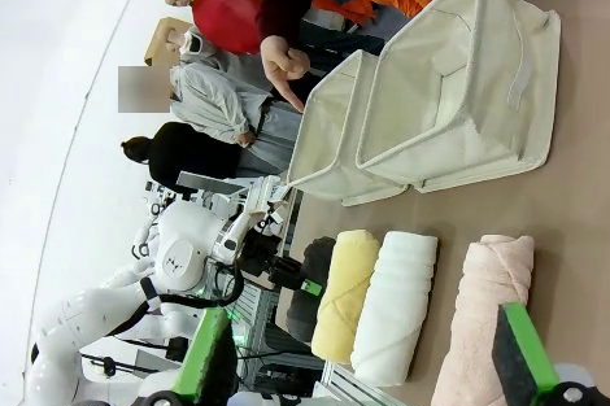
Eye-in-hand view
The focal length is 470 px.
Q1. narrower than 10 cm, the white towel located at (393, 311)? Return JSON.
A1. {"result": true}

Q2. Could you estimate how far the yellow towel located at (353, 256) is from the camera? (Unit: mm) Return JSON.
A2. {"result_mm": 767}

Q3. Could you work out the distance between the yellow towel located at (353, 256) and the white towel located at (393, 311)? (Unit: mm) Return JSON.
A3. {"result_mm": 184}

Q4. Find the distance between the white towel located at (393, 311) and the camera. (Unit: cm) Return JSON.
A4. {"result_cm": 60.1}

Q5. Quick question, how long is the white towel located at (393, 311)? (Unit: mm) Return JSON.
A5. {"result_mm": 207}

